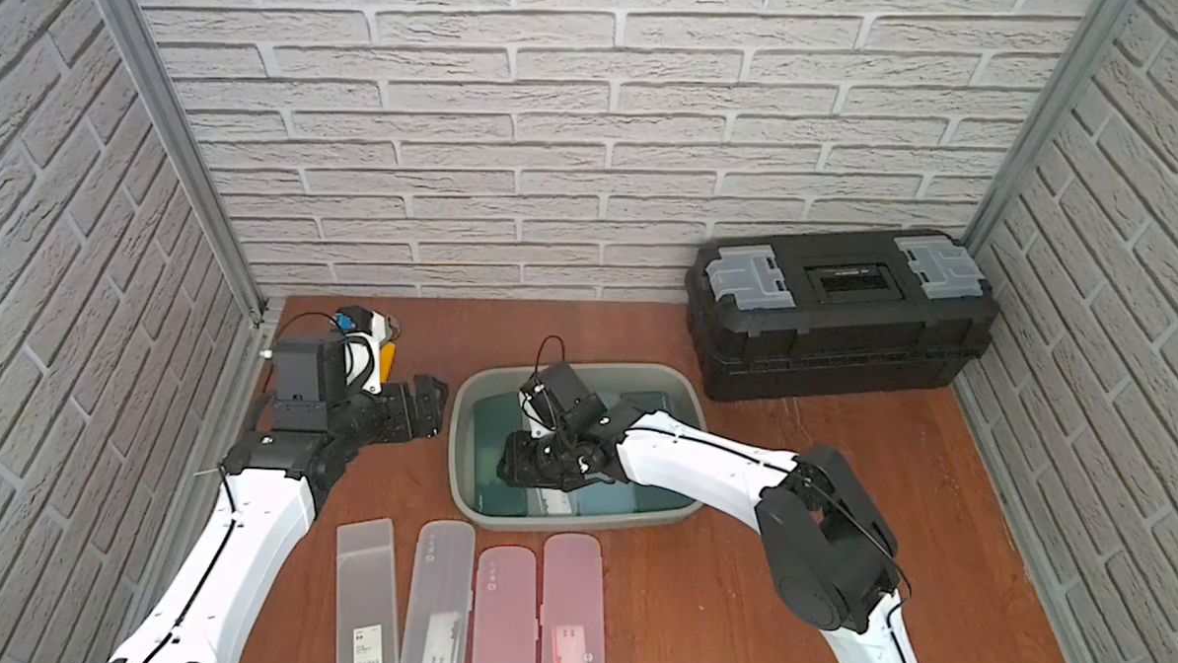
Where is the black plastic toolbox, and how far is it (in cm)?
(848, 317), 99.1 cm
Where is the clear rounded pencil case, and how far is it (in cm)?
(439, 658), 84.5 cm
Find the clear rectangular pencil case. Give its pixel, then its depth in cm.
(366, 626), 86.0 cm
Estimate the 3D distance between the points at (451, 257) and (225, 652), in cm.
84.0
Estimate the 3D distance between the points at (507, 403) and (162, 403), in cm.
48.1
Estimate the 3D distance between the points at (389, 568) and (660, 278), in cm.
65.1
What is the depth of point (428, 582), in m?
0.91
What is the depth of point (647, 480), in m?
0.70
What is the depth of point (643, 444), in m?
0.69
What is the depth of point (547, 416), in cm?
77.9
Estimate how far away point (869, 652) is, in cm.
59.3
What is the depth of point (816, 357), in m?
1.02
